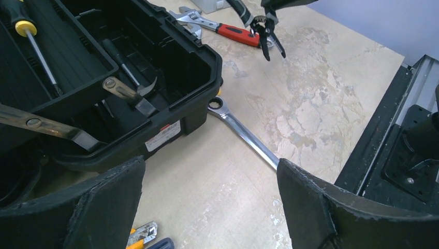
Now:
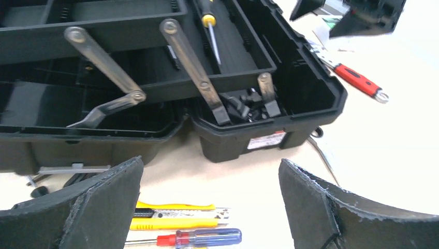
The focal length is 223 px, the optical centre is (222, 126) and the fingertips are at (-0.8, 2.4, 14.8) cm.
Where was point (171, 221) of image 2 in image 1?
out of view
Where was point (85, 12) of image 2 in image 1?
out of view
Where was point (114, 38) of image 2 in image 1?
out of view
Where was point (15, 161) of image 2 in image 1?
out of view
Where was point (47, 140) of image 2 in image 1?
out of view
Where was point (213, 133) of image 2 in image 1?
[84, 164]
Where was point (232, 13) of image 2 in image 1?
[58, 9]
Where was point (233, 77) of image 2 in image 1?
[69, 98]
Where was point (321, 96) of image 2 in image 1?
[200, 69]
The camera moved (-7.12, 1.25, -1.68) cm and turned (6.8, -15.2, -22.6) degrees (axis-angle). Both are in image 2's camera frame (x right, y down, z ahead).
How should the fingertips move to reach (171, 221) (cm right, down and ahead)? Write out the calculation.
Match in image 1: out of view, so can't triangulate
Estimated depth ≈ 27.4 cm
Right of the camera = (x - centre x) · depth / focal length = (171 - 222) · 27.4 / 223 = -6.3 cm
Down from the camera = (y - centre y) · depth / focal length = (221 - 126) · 27.4 / 223 = 11.7 cm
Offset = (right, down, depth) - fingertips = (-6.3, 11.7, 27.4) - (-0.8, 2.4, 14.8) = (-5.5, 9.3, 12.6) cm
If I closed now, would that point be between the fingertips? no
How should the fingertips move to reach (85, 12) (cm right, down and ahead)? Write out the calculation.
Match in image 1: out of view, so can't triangulate
Estimated depth ≈ 19.7 cm
Right of the camera ≈ -12.4 cm
Down from the camera ≈ -10.2 cm
Offset = (right, down, depth) - fingertips = (-12.4, -10.2, 19.7) - (-0.8, 2.4, 14.8) = (-11.6, -12.6, 4.9) cm
If I closed now, would that point be between the fingertips? no
